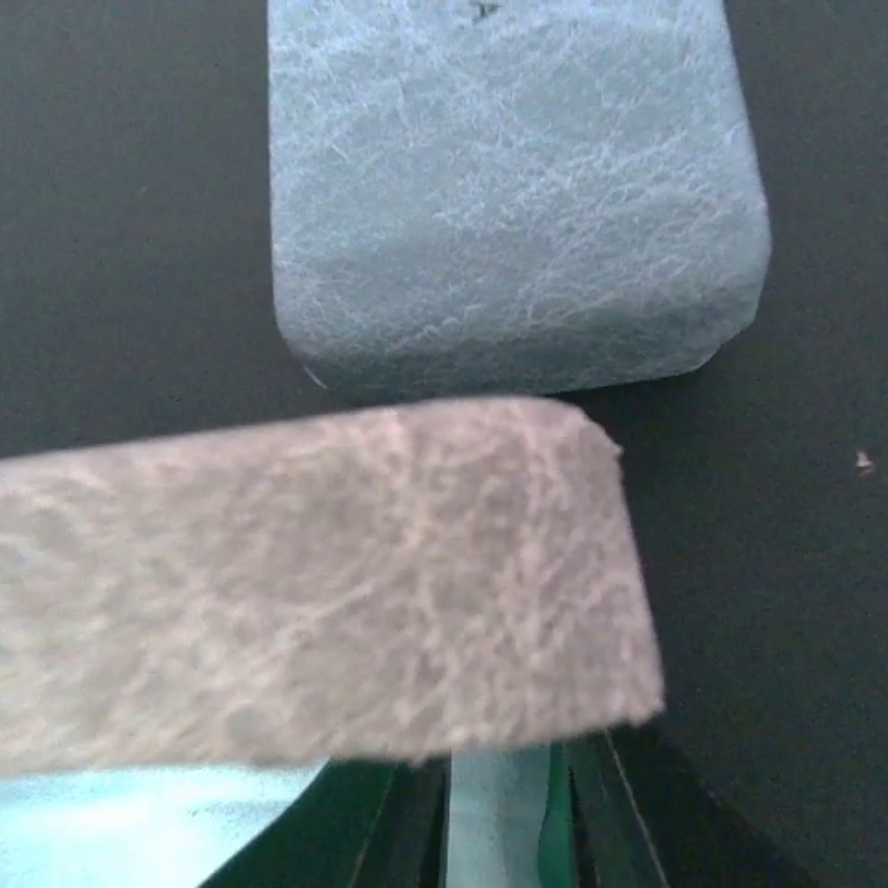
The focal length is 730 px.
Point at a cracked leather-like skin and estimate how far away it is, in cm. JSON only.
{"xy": [520, 198], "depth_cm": 9.2}
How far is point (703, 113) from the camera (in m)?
0.091
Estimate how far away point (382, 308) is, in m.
0.092
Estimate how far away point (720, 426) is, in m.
0.114
